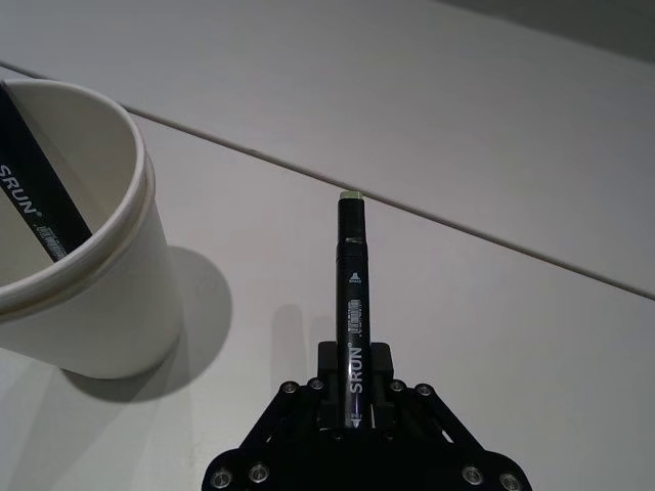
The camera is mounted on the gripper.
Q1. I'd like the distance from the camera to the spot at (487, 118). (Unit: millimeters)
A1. 359

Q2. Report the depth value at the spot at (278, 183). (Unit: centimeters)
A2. 29.7

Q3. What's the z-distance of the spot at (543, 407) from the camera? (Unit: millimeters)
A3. 222

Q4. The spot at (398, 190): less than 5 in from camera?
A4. no

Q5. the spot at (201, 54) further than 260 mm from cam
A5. yes

